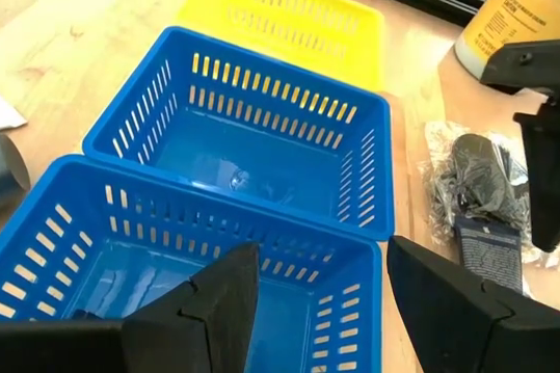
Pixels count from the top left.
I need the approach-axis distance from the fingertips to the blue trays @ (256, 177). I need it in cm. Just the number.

12.6

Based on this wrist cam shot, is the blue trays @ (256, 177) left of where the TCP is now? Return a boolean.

true

